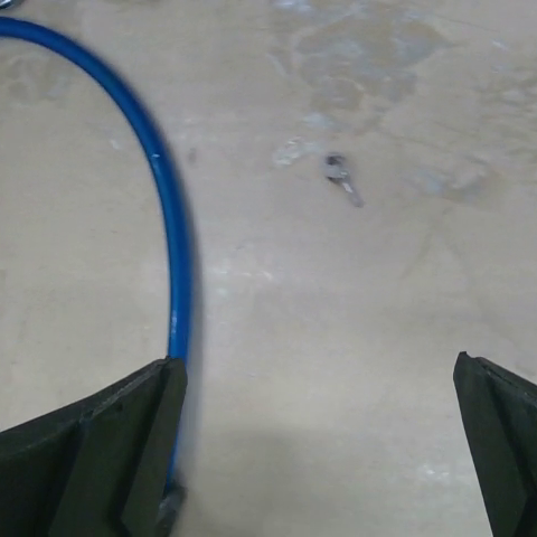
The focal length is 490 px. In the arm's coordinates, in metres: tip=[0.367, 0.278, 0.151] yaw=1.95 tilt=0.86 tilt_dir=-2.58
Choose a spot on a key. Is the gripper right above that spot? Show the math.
Key: pixel (342, 180)
Where the gripper would land: (372, 326)
Error right in the picture: about -0.016 m
Error up in the picture: about 0.084 m
Picture right, in the arm's axes = (cos(yaw), sin(yaw)) = (cos(1.95), sin(1.95)) = (-0.370, 0.929)
Picture up, in the arm's axes = (-sin(yaw), cos(yaw)) = (-0.929, -0.370)
Move = error right * picture right + error up * picture up = -0.016 * (-0.370, 0.929) + 0.084 * (-0.929, -0.370) = (-0.072, -0.046) m
Target = tip + move = (0.367, 0.278) + (-0.072, -0.046) = (0.295, 0.232) m
Distance to move = sqrt((-0.072)^2 + (-0.046)^2) = 0.085 m
Lined up (within 0.02 m)? 0.085 >= 0.02, so no
